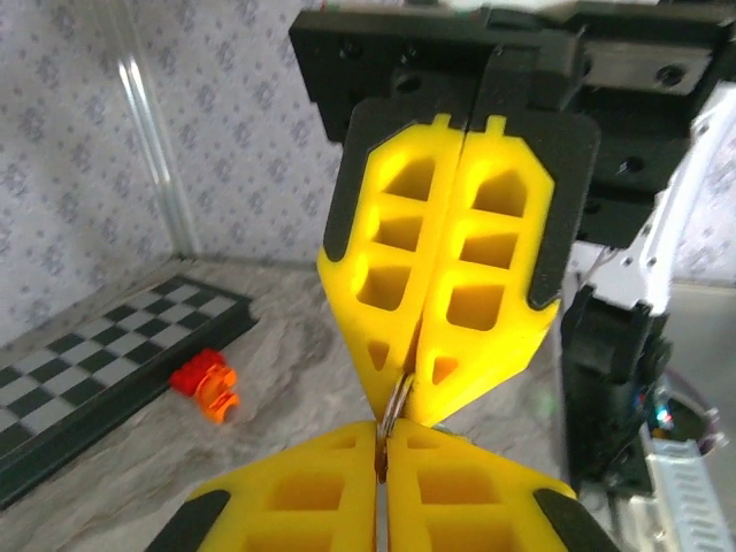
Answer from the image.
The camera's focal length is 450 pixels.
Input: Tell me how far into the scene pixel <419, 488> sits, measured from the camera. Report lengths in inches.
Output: 2.6in
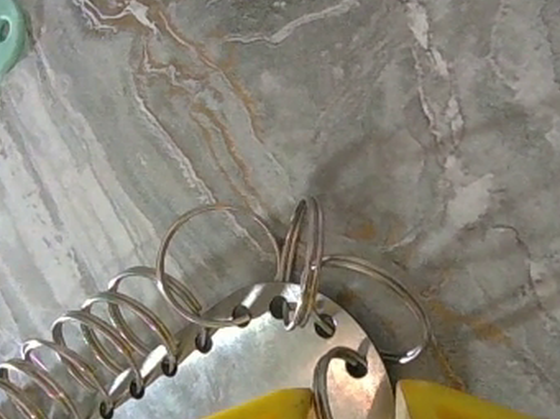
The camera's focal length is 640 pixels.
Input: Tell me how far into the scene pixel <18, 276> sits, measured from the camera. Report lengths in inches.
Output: 6.3in
